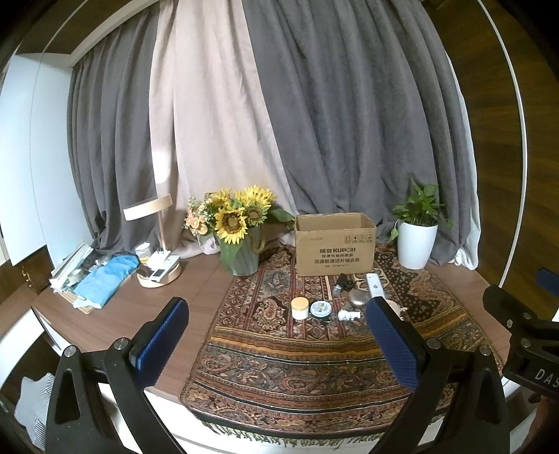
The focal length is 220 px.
The distance from the camera to the blue cloth near (101, 279) is 24.0 in.
The z-distance from the camera to the lamp near (149, 208) is 21.8 in.
Looking through the camera, the spot at (435, 249) is about 23.0 in away.
From where the picture was taken, the spot at (378, 384) is about 10.8 in away.
The real-world distance between the lamp near (149, 208) and the blue cloth near (101, 279) is approximately 15.3 in.
The estimated depth of the spot at (409, 284) from the camera is 20.4 in.
